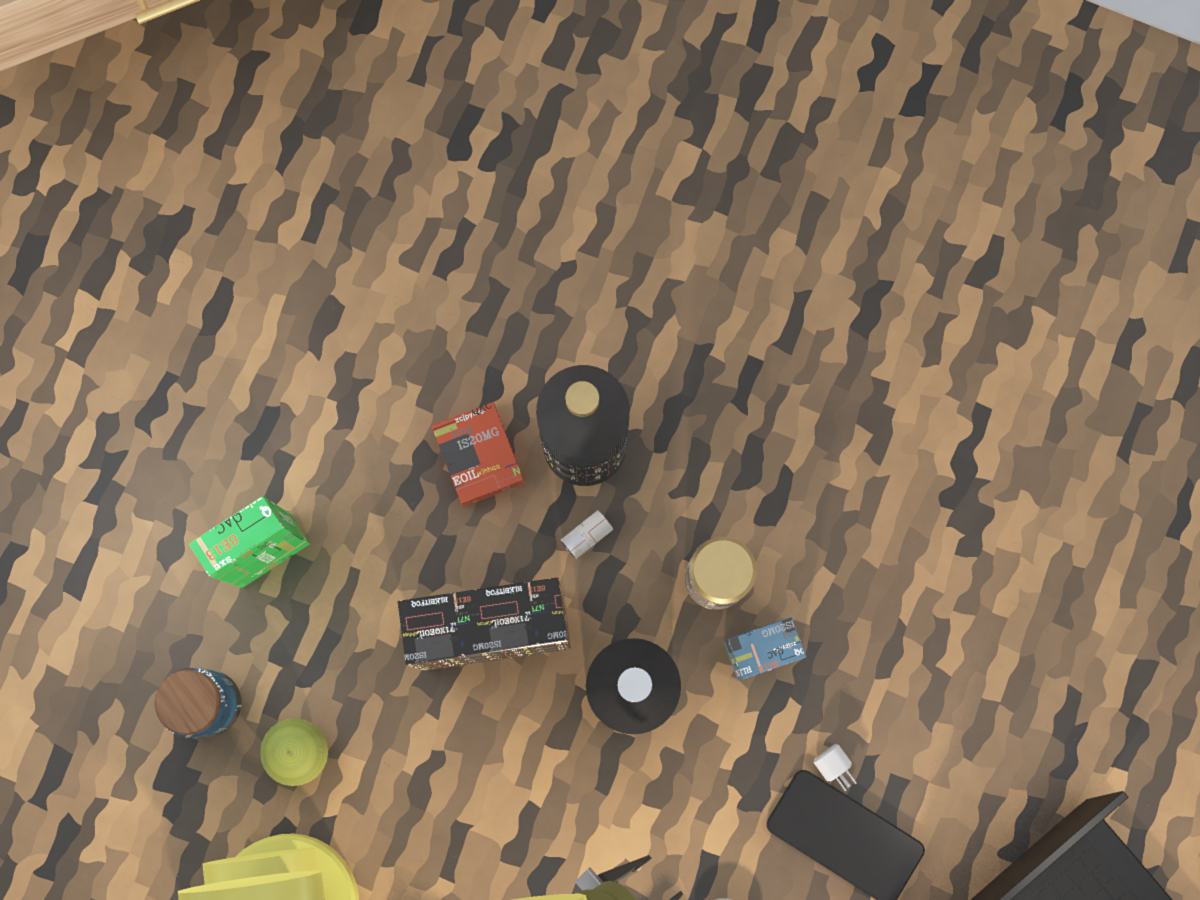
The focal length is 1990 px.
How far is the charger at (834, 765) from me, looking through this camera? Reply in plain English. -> Roughly 2.02 m.
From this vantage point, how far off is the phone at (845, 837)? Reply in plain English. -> 2.03 m or so.
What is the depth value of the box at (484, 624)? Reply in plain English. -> Maybe 1.86 m.
